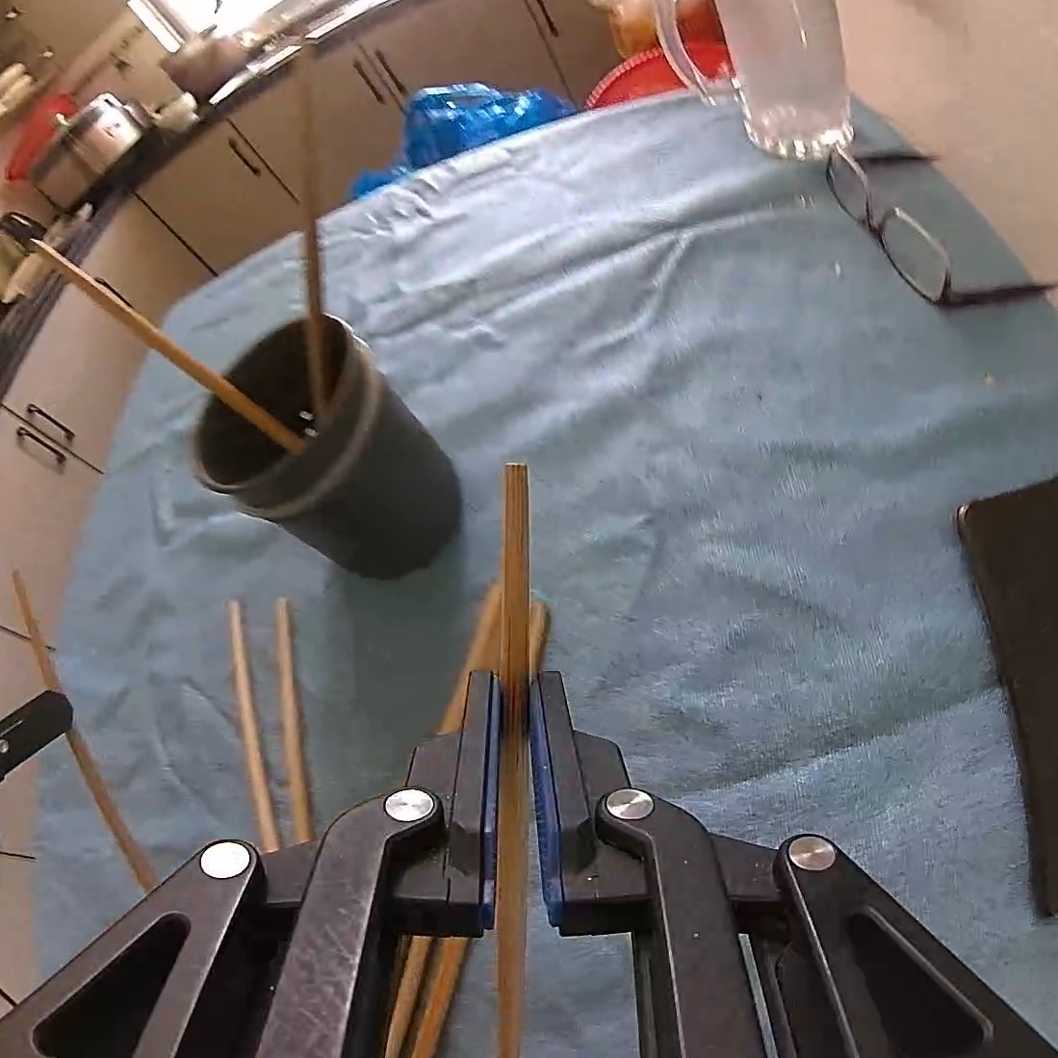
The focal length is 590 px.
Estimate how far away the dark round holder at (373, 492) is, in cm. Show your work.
Real span ≈ 6.7 cm
Edges: (272, 521), (397, 396)
Apparent span = √((397 − 272)² + (521 − 396)²) = 177 px
Distance = focal length × real span ÷ apparent span = 590 × 6.7 ÷ 177 = 22.3 cm
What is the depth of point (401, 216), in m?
0.43
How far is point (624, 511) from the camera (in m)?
0.24
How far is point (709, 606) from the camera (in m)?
0.21
